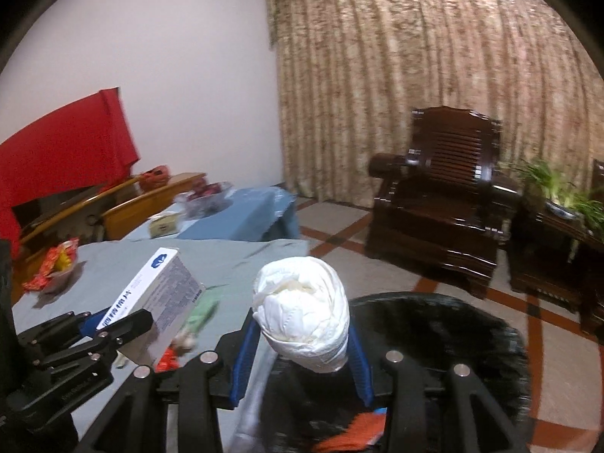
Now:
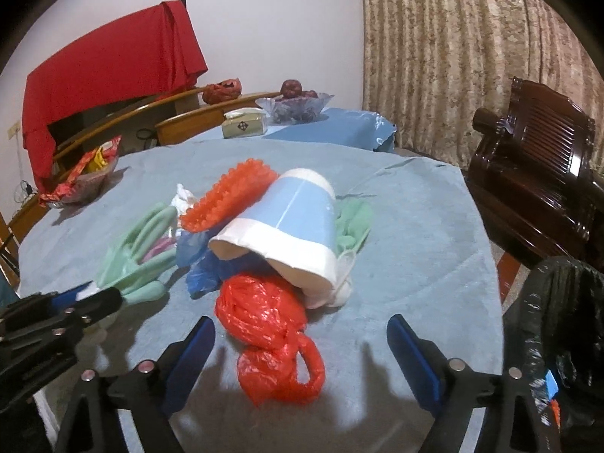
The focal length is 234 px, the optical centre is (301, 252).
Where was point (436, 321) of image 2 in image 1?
hidden
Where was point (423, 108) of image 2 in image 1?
[336, 160]
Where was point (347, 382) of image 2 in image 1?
hidden
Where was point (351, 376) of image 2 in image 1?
hidden
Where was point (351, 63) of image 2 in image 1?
[269, 128]
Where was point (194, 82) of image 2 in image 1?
[129, 171]
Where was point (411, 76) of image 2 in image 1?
[322, 132]
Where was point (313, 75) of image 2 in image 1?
[234, 148]
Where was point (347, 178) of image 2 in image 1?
[218, 272]
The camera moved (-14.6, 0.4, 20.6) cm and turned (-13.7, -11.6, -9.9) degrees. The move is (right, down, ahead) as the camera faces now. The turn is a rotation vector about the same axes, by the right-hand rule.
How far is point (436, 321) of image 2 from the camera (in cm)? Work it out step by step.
In image 1: hidden, so can't triangulate
Depth by eye ≈ 14.4 cm
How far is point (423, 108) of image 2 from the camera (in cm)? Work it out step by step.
In image 1: (336, 160)
Lens distortion: too large to triangulate
Depth by eye ≈ 162.6 cm
